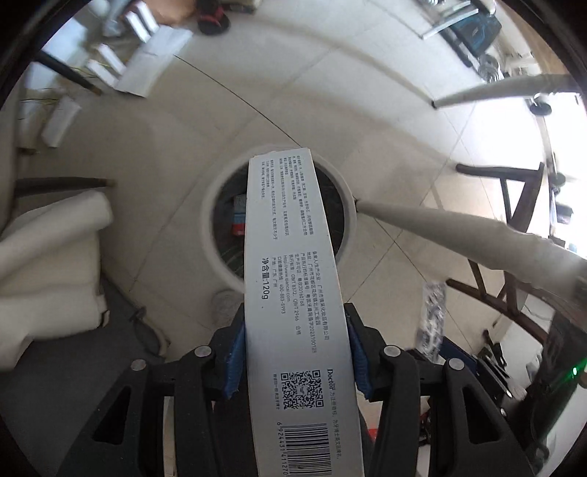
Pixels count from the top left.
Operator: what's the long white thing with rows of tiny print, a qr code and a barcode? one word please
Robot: box
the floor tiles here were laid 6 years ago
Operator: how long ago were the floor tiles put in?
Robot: 6 years ago
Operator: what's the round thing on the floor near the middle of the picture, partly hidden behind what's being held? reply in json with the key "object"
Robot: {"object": "trash bin"}
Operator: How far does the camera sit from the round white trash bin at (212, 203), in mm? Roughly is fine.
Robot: 310
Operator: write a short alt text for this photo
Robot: a gripper holds a long white box with printed text above a round trash bin on a tiled floor.
